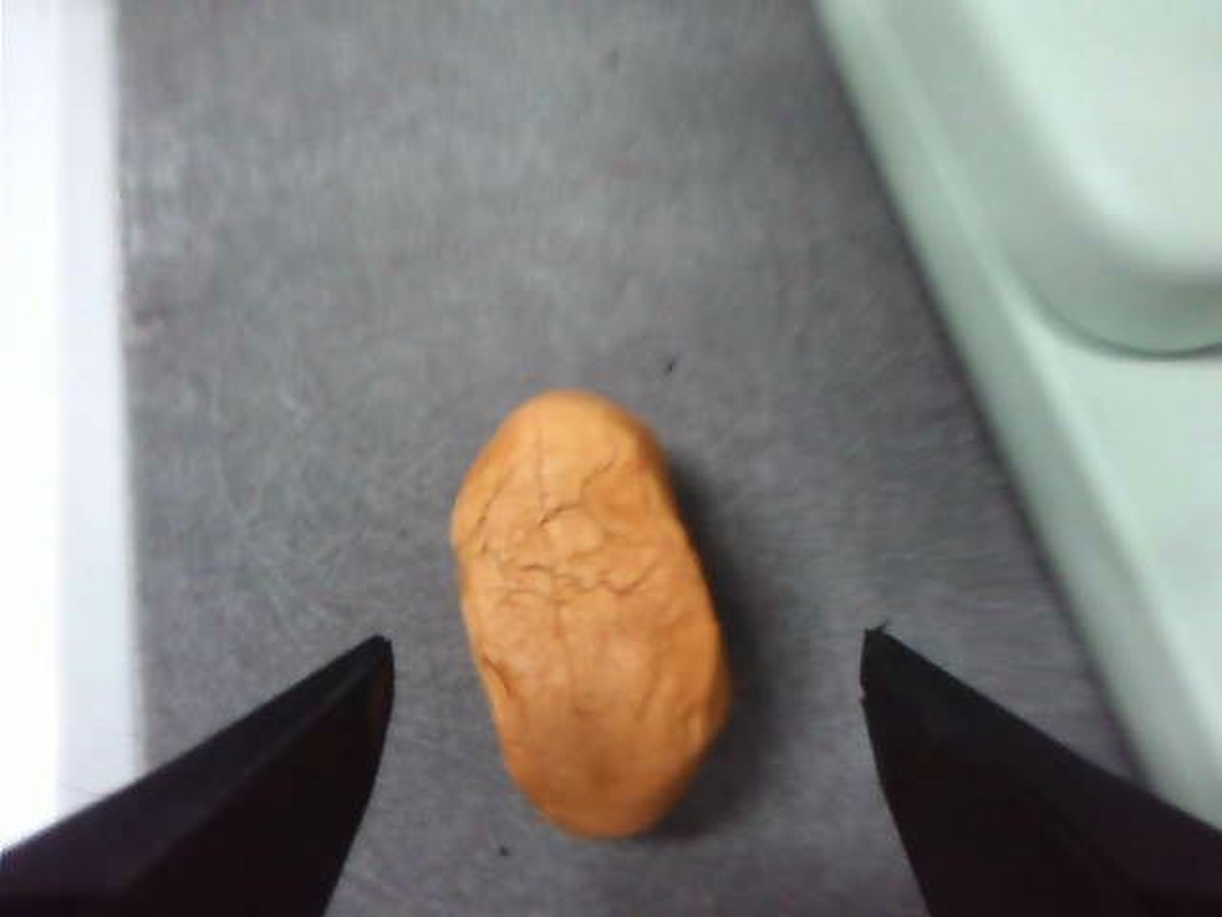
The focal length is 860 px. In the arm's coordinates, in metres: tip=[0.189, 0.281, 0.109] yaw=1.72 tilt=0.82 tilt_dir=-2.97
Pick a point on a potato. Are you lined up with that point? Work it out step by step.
Potato: pixel (589, 608)
Where the gripper would land if it went straight down: (632, 706)
Offset right in the picture: about -0.008 m
Offset up in the picture: about 0.017 m
Picture right, in the arm's axes = (cos(yaw), sin(yaw)) = (cos(1.72), sin(1.72)) = (-0.149, 0.989)
Picture up, in the arm's axes = (-sin(yaw), cos(yaw)) = (-0.989, -0.149)
Move = offset right * picture right + offset up * picture up = -0.008 * (-0.149, 0.989) + 0.017 * (-0.989, -0.149) = (-0.016, -0.010) m
Target = tip + move = (0.189, 0.281) + (-0.016, -0.010) = (0.173, 0.271) m
Distance to move = sqrt((-0.016)^2 + (-0.010)^2) = 0.019 m
Lined up (within 0.02 m)? 0.019 < 0.02, so yes
